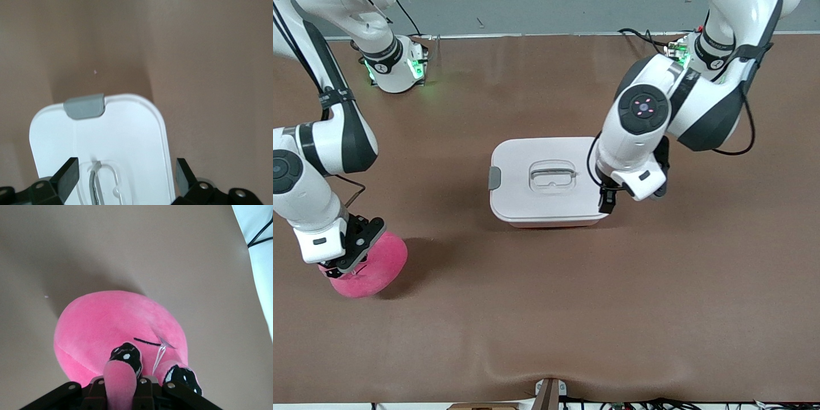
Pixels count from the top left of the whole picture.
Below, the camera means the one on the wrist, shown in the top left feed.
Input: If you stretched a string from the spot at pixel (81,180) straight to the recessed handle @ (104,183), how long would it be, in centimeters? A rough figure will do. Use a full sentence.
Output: The spot at pixel (81,180) and the recessed handle @ (104,183) sit about 4 cm from each other.
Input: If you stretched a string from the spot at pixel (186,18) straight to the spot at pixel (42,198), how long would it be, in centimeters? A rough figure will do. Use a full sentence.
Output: The spot at pixel (186,18) and the spot at pixel (42,198) sit about 39 cm from each other.
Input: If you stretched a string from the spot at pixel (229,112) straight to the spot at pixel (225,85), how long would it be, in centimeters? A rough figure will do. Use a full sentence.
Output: The spot at pixel (229,112) and the spot at pixel (225,85) sit about 6 cm from each other.
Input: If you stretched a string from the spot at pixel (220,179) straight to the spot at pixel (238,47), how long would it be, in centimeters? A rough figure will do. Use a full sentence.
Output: The spot at pixel (220,179) and the spot at pixel (238,47) sit about 32 cm from each other.
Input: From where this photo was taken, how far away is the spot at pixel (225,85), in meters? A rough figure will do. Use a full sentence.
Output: In this image, the depth of the spot at pixel (225,85) is roughly 0.38 m.
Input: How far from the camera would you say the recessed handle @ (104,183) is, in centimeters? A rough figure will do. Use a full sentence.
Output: The depth of the recessed handle @ (104,183) is 28 cm.
